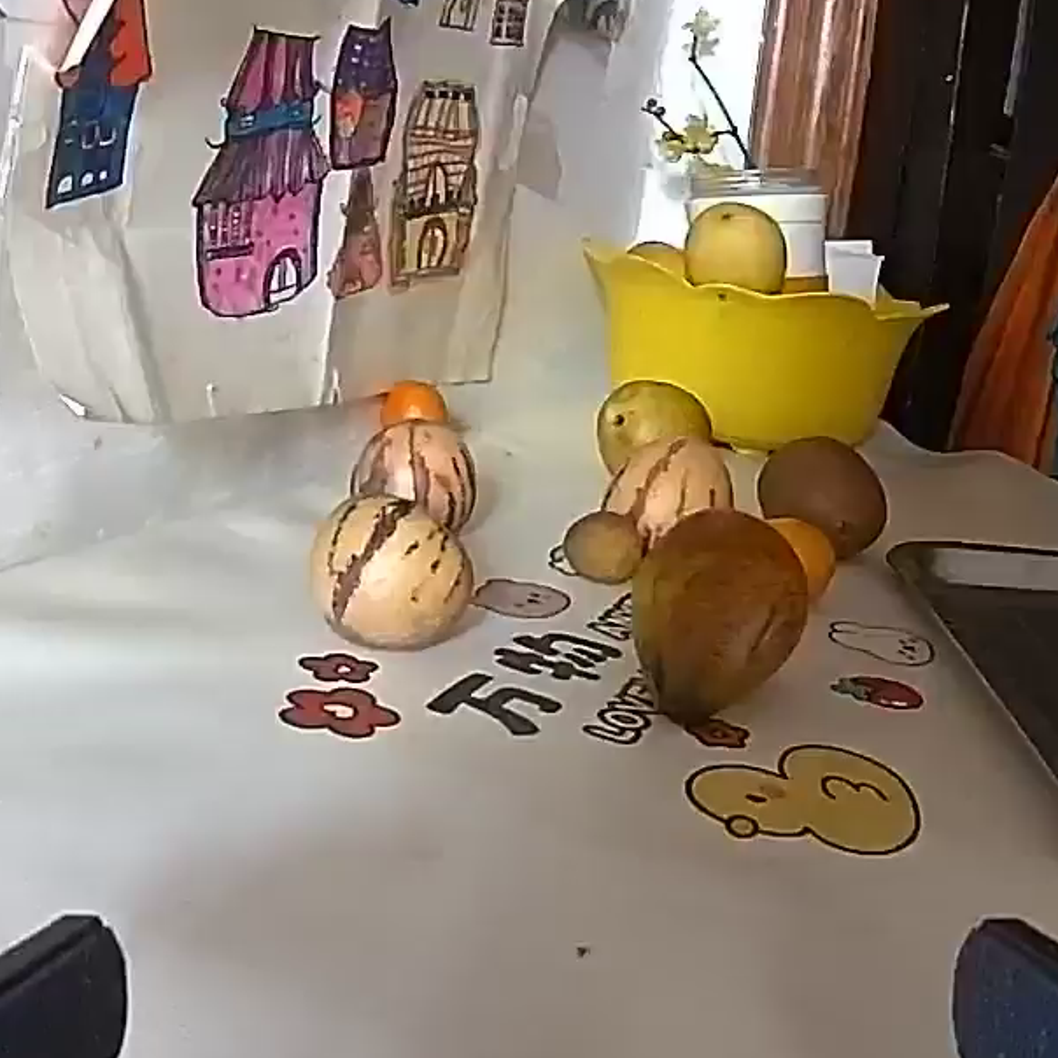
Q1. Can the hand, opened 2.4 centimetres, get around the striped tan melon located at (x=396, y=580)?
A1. no

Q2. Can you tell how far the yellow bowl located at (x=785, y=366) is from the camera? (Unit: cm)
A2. About 68.7 centimetres.

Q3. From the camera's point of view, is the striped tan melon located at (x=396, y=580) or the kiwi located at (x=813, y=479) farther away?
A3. The kiwi is further away.

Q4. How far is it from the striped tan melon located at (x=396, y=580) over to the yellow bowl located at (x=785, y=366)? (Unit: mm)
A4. ~388 millimetres

